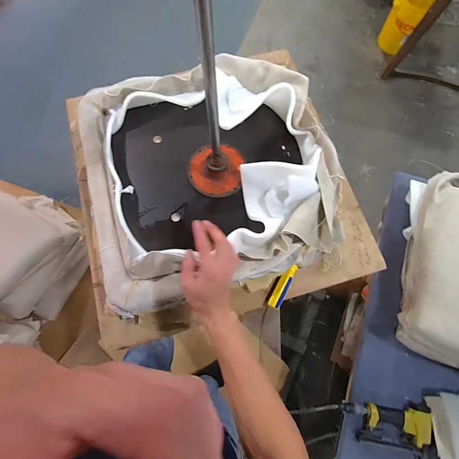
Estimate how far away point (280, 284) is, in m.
0.63
